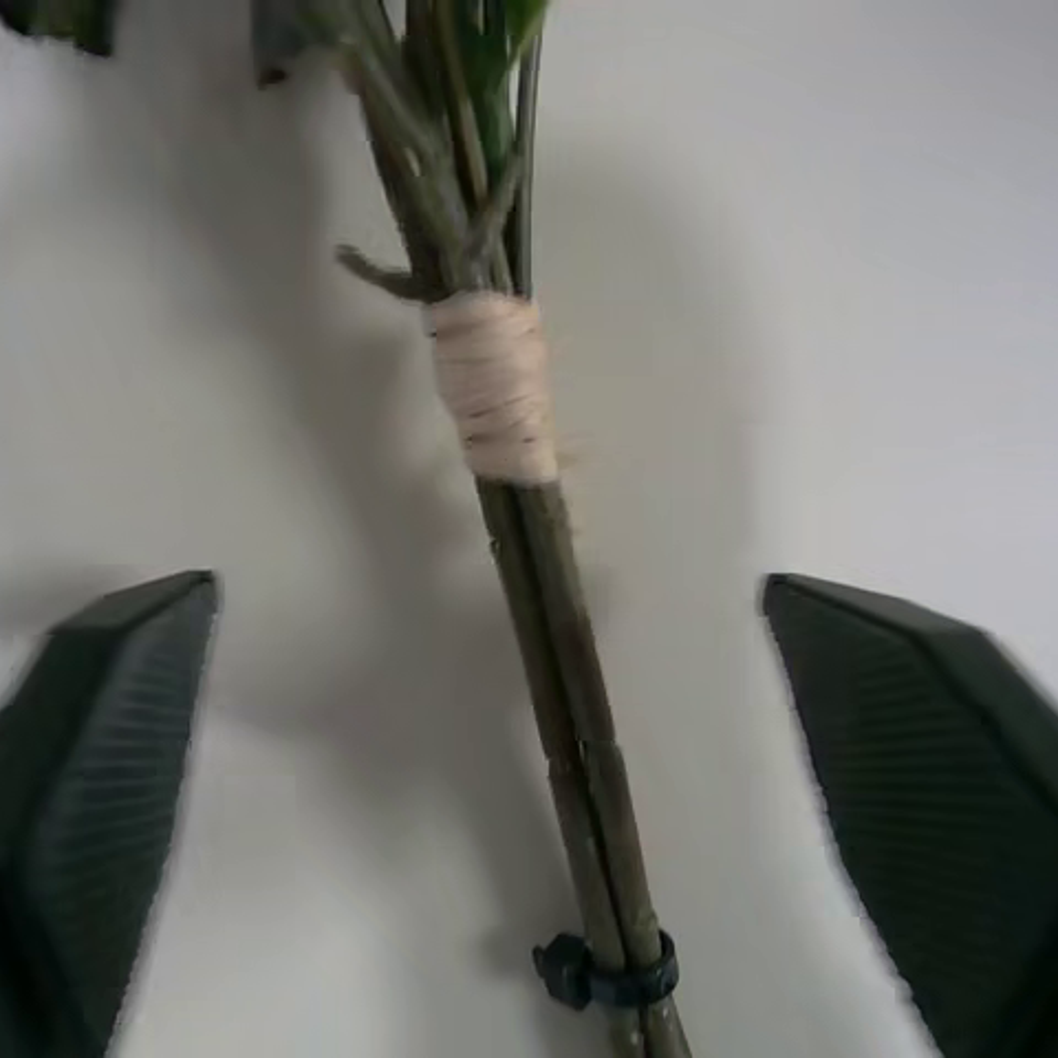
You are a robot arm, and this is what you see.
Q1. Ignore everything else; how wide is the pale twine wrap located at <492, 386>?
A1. 13 millimetres.

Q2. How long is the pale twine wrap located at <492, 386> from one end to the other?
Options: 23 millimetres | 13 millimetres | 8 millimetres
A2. 23 millimetres

